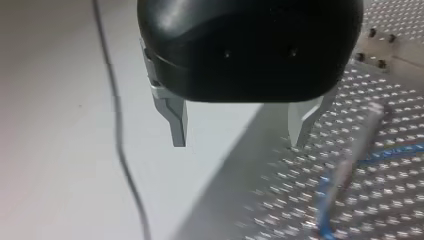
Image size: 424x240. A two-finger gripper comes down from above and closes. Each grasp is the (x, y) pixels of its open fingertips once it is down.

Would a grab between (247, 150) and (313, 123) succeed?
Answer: No

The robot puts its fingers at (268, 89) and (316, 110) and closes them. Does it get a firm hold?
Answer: No

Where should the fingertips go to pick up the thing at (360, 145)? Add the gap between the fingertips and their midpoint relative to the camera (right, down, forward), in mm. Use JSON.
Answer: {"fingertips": [[331, 158], [392, 132]], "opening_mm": 50, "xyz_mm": [94, 10, 195]}

